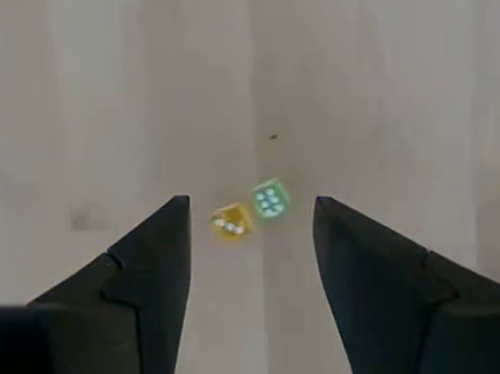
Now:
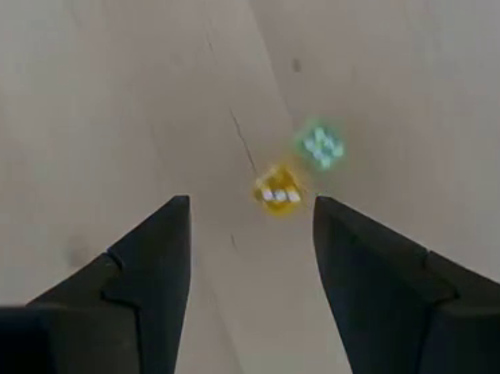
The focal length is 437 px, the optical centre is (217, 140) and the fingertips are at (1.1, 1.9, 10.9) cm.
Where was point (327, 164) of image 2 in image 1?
[270, 214]
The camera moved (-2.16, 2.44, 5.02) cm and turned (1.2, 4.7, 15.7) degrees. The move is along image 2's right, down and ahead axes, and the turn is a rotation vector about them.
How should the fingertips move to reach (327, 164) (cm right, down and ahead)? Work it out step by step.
Same point in image 1: (270, 214)
Lens distortion: small
With the camera's turn undone = (270, 214) rotated by (-1.2, -4.7, -15.7) degrees = (254, 210)
Disparity in x = 254 − 327 = -73 px
Pixels from centre = 254 − 217 = 37 px
Depth = (focal length × move right − pixels from centre × move ahead) / disparity = (437 × (-2.16) − 37 × 5.02) / (-73) = (-943.92 − 185.74) / (-73) = -1129.66 / (-73) = 15.5 cm
Right of the camera = (x − centre x) × depth / focal length = (327 − 217) × 15.5 / 437 = 3.9 cm
Down from the camera = (y − centre y) × depth / focal length = (164 − 140) × 15.5 / 437 = 0.9 cm
From the fingertips = (right, down, depth) − fingertips = (3.9, 0.9, 15.5) − (1.1, 1.9, 10.9) = (2.8, -1.0, 4.6) cm
If I closed now, would that point be between the fingertips? no
